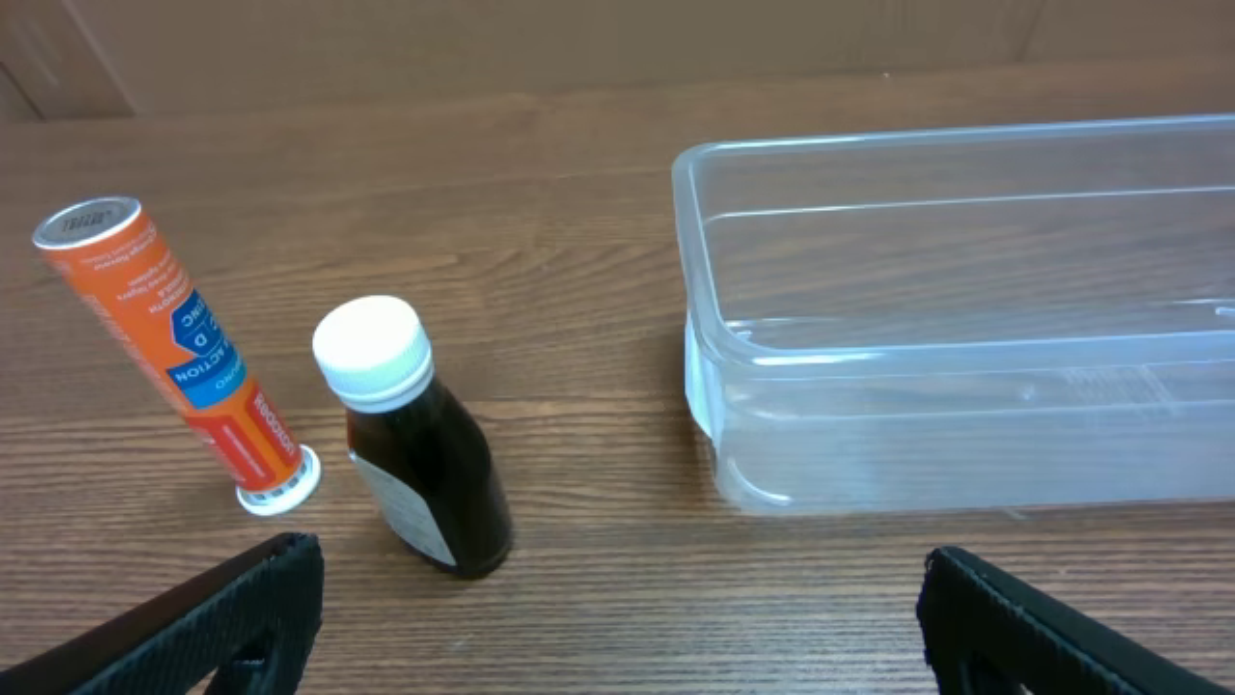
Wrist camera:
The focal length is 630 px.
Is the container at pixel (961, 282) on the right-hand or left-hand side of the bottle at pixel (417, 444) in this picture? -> right
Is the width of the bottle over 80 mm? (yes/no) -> no
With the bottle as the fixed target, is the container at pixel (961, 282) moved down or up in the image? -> down
